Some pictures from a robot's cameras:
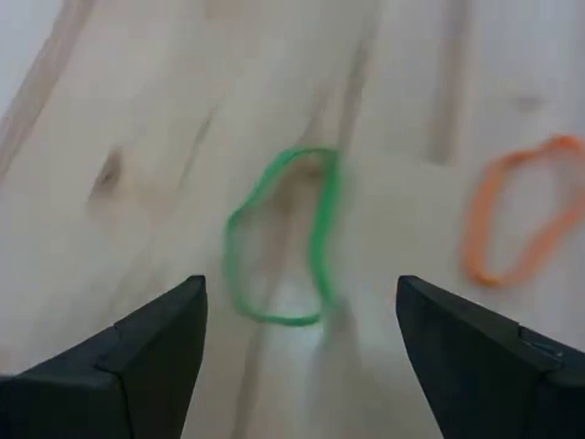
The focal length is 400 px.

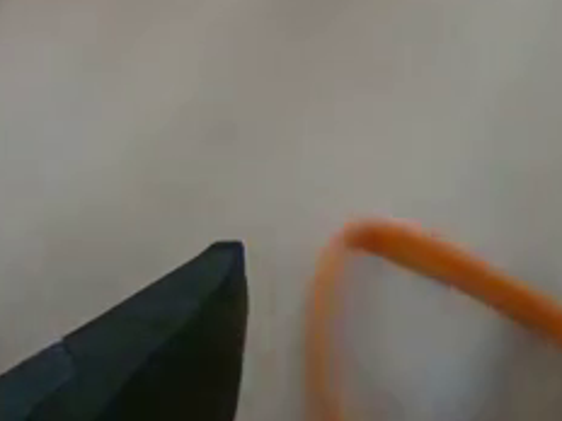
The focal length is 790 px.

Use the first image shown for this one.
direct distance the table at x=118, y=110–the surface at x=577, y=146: 19.8 centimeters
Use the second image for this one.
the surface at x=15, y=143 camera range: 13.4 centimeters
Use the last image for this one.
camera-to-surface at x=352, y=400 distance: 12.2 centimeters
